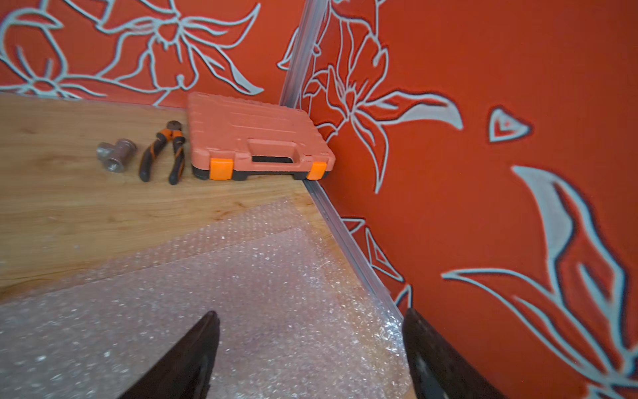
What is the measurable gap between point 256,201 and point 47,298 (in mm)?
250

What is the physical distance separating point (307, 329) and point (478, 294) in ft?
0.751

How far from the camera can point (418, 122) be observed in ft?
1.120

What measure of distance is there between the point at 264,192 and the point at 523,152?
1.200 ft

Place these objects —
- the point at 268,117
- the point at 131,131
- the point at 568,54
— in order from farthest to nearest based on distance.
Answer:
the point at 268,117 → the point at 131,131 → the point at 568,54

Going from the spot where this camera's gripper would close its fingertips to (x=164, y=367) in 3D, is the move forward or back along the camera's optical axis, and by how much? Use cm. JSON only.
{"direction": "back", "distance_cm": 2.9}

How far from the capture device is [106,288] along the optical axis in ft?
0.759

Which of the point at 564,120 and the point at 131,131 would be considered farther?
the point at 131,131

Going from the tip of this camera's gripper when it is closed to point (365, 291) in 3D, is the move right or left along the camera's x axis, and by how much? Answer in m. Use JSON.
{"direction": "right", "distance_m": 0.079}

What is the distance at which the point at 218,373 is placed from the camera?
0.216m

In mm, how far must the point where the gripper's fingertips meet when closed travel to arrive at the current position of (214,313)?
43

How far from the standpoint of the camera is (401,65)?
358 mm

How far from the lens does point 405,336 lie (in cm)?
9.4

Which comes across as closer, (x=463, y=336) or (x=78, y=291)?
(x=78, y=291)

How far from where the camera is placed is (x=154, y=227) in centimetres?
29.5

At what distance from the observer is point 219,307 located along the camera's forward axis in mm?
256

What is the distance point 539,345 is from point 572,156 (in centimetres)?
19.5

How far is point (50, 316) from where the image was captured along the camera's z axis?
203mm

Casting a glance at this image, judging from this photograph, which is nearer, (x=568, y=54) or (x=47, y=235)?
(x=568, y=54)

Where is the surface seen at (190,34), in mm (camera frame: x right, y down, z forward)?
(-250, -308, 460)

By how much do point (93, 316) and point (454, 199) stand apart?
0.429 meters

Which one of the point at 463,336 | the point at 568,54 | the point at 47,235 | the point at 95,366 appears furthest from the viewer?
the point at 463,336

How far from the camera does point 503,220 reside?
266 mm

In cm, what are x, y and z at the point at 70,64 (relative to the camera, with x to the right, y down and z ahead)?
(-44.2, -22.2, 40.7)

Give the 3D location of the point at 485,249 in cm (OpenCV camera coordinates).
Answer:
(22.1, 6.5, 28.3)

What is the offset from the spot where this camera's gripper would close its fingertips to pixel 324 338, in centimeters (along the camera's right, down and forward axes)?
(1.5, 11.2, 17.5)

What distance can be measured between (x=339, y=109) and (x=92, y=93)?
50.2 cm
